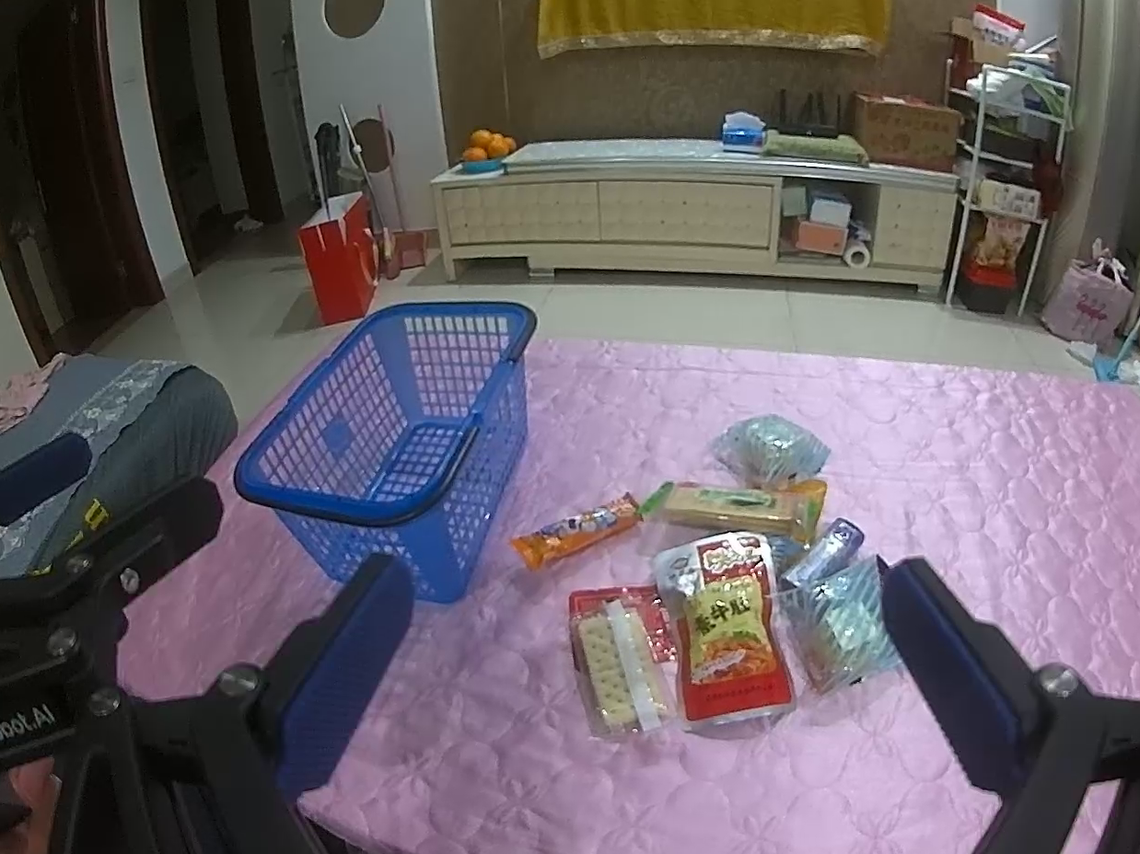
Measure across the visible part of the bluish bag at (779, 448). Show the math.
Physical size ≈ 9.0 cm
Edge pixels: (721, 465), (818, 437)
Size in pixels = √((818 - 721)² + (465 - 437)²) = 101 px
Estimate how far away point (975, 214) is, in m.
1.483
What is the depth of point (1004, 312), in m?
1.597
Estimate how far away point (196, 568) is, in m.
0.384
